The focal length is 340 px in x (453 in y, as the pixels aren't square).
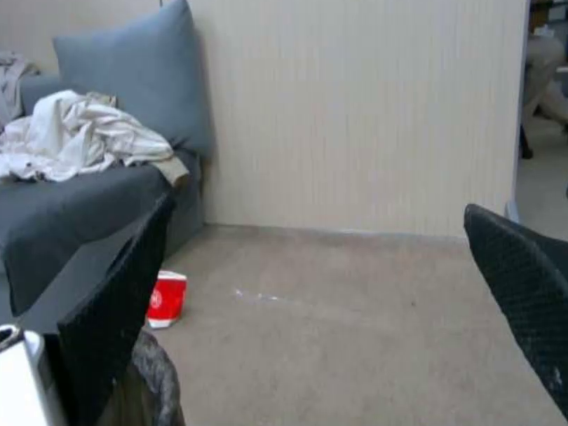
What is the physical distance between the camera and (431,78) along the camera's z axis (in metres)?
1.147

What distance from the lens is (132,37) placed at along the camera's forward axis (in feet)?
4.381

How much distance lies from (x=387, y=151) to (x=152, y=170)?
85.0 cm

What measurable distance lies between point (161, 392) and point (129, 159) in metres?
1.012

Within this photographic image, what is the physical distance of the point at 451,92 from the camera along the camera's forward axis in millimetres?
1136

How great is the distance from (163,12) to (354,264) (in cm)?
98.7

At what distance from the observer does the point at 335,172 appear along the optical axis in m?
1.336

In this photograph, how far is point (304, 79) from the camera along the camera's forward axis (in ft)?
4.248

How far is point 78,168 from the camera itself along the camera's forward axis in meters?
1.203

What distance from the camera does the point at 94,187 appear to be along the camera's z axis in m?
1.054

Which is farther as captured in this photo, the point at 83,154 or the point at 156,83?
the point at 156,83

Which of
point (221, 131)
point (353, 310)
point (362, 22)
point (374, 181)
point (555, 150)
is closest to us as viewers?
point (353, 310)

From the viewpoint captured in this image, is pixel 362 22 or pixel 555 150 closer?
pixel 362 22

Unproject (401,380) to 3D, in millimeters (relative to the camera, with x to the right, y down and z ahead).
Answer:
(249, 266, 709)

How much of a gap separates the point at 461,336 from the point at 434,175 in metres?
0.540

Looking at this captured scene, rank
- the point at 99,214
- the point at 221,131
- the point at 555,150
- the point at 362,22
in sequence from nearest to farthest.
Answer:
the point at 99,214 → the point at 362,22 → the point at 221,131 → the point at 555,150

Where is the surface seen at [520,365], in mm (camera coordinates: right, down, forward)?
(506, 245, 703)

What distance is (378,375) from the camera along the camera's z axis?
0.728 m

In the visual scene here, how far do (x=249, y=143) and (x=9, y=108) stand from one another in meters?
1.188

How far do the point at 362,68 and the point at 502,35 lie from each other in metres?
0.441

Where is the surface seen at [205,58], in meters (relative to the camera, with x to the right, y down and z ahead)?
(-0.322, -0.473, 1.414)

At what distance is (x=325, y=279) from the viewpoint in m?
1.092

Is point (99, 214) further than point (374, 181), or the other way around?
point (374, 181)
